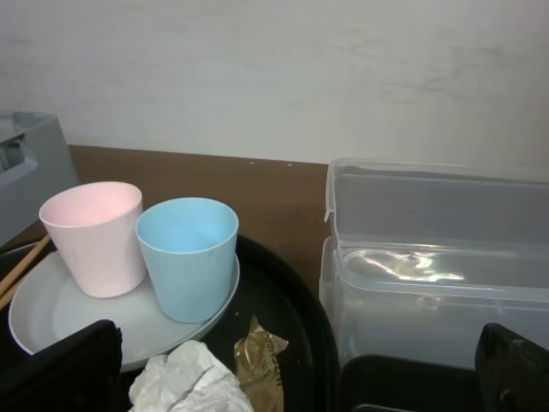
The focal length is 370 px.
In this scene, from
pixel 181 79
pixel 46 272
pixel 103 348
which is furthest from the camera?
pixel 181 79

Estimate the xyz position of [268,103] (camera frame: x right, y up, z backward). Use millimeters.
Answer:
(-9, 164, -596)

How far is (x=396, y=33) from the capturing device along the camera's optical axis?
51.2cm

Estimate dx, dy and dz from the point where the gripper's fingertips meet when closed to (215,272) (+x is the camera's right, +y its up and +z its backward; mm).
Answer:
(-49, -16, -189)

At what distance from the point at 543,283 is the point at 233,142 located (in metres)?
0.482

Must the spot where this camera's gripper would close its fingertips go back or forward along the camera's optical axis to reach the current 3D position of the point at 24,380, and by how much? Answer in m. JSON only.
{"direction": "back", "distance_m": 0.028}

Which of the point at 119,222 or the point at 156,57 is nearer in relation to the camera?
the point at 119,222

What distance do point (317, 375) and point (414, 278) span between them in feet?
0.518

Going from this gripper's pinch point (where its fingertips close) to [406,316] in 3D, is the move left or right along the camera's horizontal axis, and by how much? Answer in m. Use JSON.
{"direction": "right", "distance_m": 0.078}

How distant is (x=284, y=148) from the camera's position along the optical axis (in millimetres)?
631

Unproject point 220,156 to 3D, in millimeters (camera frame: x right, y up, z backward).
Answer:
(-94, 87, -659)

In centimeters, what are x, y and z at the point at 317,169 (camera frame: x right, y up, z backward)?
(7.2, 6.0, -61.1)

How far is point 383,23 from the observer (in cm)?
50.8

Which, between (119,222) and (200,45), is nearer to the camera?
(119,222)

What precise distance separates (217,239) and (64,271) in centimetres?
15.8

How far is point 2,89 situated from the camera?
667 mm

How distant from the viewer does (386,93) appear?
1.821 ft

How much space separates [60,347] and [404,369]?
23.2cm

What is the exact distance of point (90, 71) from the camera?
621 millimetres

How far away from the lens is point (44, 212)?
0.308 m

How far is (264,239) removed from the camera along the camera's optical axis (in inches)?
17.19

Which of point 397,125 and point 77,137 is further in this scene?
point 77,137

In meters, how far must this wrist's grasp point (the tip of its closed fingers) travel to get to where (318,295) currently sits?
0.267

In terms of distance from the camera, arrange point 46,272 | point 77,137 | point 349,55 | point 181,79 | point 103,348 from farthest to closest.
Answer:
point 77,137 → point 181,79 → point 349,55 → point 46,272 → point 103,348

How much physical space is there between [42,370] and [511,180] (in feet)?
1.340

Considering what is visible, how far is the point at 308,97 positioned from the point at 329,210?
34.1 centimetres

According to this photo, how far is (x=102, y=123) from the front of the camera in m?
0.667
